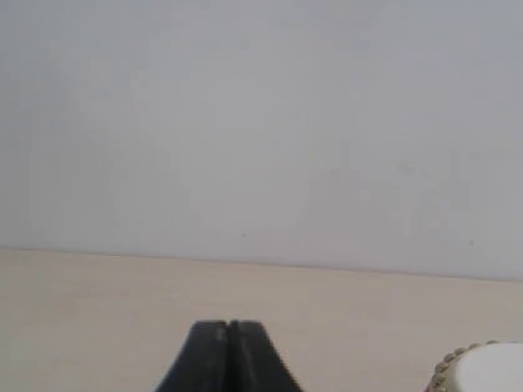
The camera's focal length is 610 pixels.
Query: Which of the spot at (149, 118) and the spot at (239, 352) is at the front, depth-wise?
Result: The spot at (239, 352) is closest.
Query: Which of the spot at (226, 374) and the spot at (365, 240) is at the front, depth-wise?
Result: The spot at (226, 374) is closest.
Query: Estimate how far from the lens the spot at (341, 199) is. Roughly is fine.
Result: Depth: 26 inches.
